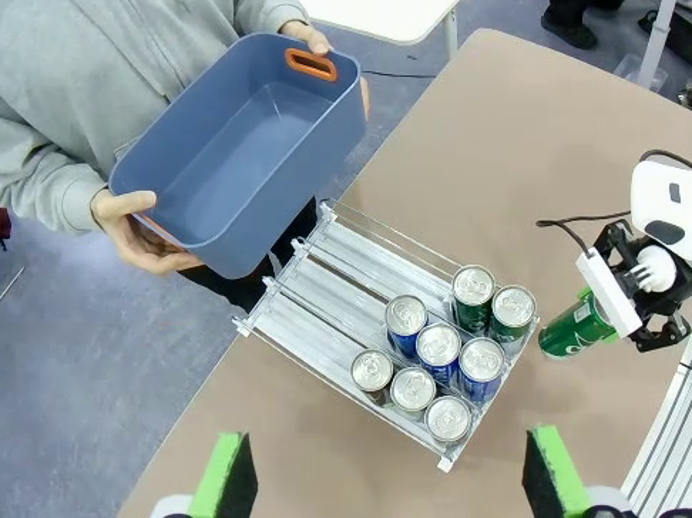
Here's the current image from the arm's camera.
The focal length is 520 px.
**depth of the dispenser seen at column 335, row 276 relative to the green can seen at column 577, row 328, how much more
A) 1.9 inches
B) 10.4 inches
C) 3.3 inches
D) 5.9 inches**
B

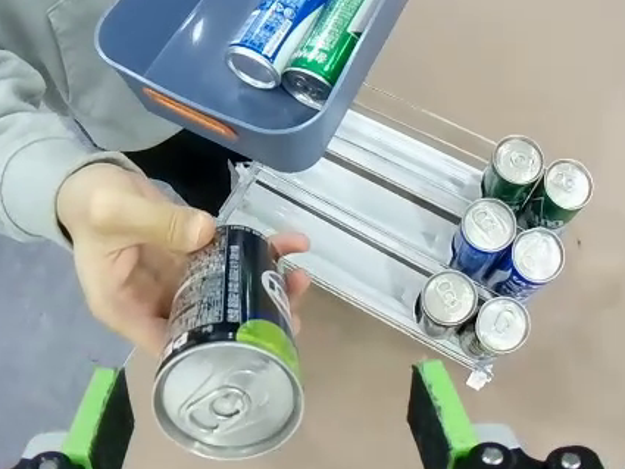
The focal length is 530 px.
**depth of point column 330, row 188 relative to point column 175, row 56, how much more
A) 16.9 inches
B) 11.7 inches
C) 8.1 inches
D) 5.6 inches**
C

